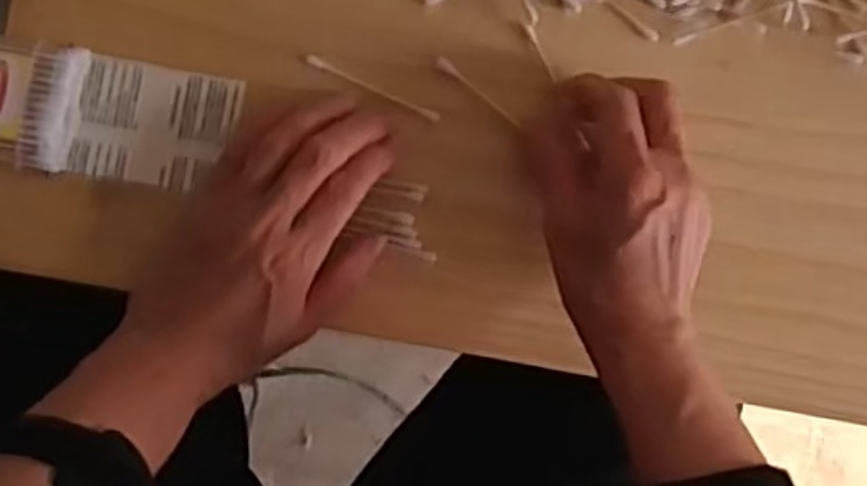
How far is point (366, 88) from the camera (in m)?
0.465
